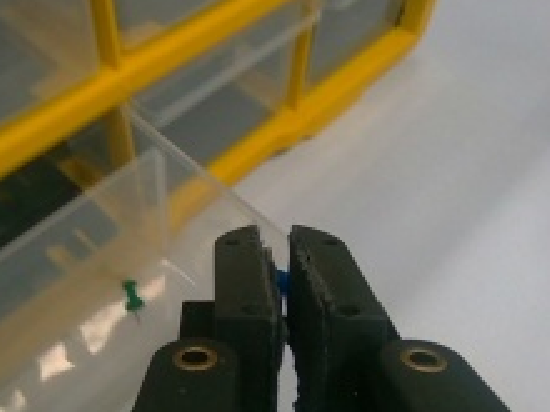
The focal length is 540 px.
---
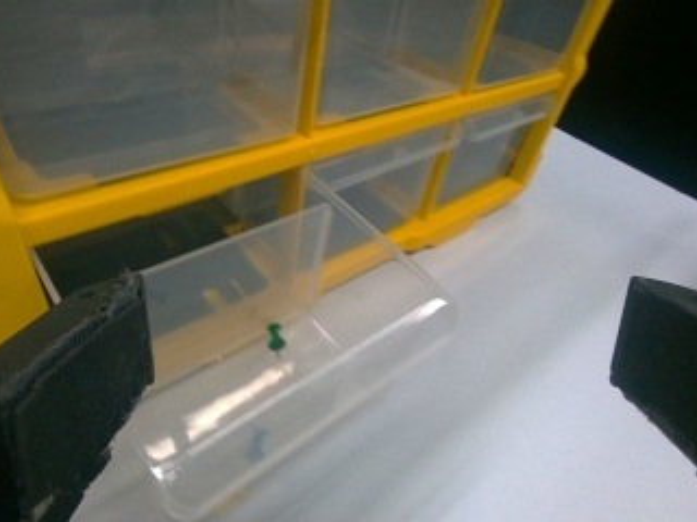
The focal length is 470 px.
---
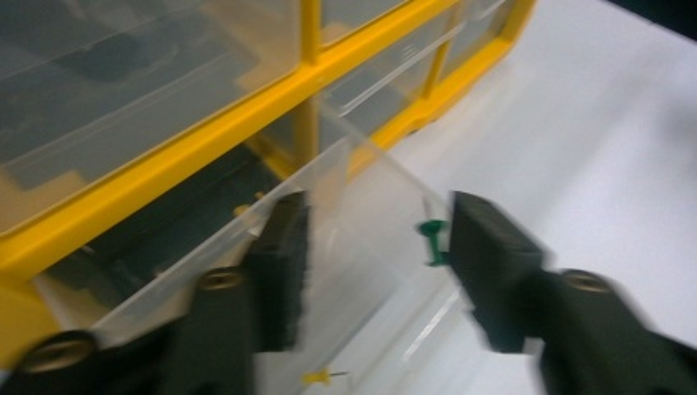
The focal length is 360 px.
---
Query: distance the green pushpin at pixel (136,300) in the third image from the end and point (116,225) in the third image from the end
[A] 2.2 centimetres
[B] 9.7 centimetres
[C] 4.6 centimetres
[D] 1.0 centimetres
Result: C
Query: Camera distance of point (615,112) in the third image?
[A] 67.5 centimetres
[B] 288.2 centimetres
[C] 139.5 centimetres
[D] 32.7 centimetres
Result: D
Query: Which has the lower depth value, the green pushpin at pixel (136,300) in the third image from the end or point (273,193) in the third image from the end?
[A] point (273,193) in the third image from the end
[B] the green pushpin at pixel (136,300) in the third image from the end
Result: B
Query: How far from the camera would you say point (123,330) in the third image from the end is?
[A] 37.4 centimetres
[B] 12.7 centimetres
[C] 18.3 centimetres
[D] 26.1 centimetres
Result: D
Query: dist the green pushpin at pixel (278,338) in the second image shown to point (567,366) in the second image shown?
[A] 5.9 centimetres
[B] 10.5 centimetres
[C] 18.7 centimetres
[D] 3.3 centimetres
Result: C
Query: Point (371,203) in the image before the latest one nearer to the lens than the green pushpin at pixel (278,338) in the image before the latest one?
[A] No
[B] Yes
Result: A
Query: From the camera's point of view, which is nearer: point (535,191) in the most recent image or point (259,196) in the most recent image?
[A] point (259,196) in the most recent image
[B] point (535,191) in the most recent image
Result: A
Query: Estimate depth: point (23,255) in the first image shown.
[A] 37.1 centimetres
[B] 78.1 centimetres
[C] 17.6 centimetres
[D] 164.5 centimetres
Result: C
